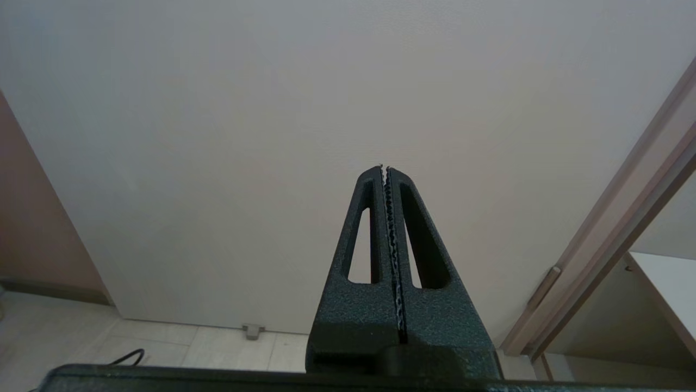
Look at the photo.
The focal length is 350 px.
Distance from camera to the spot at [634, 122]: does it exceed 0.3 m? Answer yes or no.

yes

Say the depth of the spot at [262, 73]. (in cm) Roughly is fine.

47

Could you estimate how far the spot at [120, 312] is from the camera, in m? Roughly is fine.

0.85

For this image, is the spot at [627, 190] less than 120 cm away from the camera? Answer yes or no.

yes

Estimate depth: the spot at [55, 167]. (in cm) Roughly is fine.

60

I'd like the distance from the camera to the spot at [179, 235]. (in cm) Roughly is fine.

67

